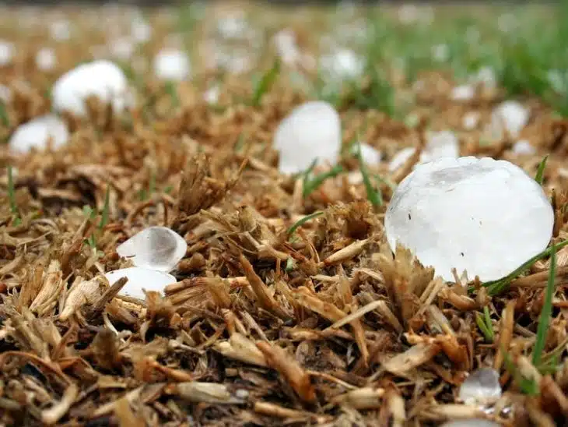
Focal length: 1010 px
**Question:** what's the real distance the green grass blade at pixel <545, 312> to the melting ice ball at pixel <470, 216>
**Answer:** approximately 3.3 cm

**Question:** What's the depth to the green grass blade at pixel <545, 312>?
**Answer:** approximately 23.0 cm

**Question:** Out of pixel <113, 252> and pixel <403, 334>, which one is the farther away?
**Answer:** pixel <113, 252>

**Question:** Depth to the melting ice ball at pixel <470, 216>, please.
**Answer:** approximately 25.1 cm

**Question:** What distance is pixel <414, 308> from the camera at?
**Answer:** approximately 24.6 cm

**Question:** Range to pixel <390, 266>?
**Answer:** approximately 24.5 cm

